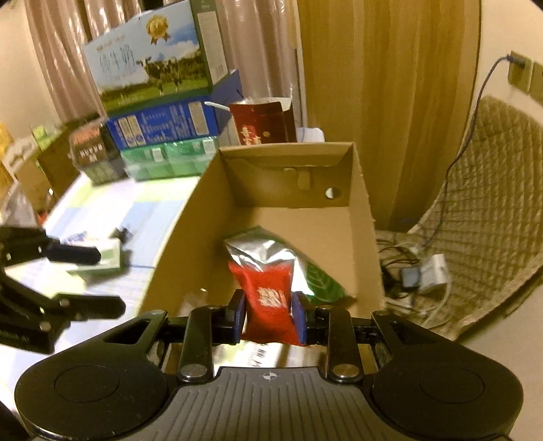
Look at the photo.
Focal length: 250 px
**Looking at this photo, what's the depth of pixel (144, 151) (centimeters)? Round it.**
54 centimeters

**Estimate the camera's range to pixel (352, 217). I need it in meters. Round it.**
0.40 meters

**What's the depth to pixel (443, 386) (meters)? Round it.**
0.04 meters

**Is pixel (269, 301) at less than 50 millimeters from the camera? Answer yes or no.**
no

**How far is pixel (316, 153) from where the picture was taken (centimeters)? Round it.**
38 centimeters

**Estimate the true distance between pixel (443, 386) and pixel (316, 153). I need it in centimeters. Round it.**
37 centimeters

